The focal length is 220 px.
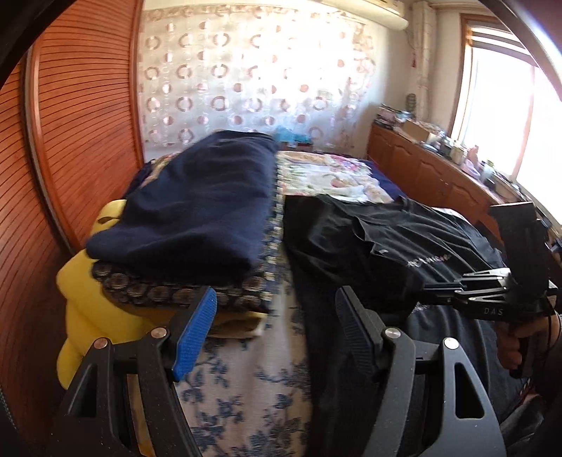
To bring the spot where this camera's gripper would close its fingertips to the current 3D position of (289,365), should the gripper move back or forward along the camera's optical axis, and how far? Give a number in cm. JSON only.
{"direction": "forward", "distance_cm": 3.2}

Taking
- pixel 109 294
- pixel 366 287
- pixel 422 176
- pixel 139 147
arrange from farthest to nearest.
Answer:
pixel 422 176 > pixel 139 147 > pixel 366 287 > pixel 109 294

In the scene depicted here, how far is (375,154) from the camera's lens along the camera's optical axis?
1883mm

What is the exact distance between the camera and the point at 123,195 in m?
0.757

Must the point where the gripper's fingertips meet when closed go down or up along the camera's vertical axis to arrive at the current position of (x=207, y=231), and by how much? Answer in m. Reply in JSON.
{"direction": "up", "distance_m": 0.039}

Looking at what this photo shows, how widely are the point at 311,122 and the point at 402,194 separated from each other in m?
1.151

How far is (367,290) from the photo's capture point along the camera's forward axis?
0.223m

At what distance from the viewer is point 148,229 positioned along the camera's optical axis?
0.494 ft

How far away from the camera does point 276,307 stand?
206 millimetres

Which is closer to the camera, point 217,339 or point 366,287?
point 217,339

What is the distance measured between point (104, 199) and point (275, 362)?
0.822m

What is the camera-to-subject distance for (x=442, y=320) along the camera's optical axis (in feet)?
0.631

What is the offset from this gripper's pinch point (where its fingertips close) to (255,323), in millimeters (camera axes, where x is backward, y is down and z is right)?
(-27, 30, -16)

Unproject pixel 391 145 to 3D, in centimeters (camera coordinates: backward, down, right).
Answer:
(-163.7, -82.6, 101.7)

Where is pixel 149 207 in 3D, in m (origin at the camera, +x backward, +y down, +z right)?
(-0.169, -0.027, -0.113)

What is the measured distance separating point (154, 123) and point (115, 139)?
111.4 centimetres

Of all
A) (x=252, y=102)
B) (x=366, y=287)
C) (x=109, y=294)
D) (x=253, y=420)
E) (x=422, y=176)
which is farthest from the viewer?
(x=252, y=102)

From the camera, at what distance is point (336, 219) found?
1.061ft

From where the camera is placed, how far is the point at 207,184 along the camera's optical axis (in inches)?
7.49

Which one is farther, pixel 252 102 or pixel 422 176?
pixel 252 102

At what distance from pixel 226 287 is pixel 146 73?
204.3 centimetres

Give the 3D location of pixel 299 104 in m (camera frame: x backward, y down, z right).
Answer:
(-1.663, -1.172, 0.194)

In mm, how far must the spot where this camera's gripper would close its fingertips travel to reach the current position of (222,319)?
53

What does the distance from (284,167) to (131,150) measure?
793mm

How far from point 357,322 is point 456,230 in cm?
44.9

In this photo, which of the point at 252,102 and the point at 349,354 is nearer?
the point at 349,354

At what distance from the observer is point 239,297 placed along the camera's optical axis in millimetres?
138
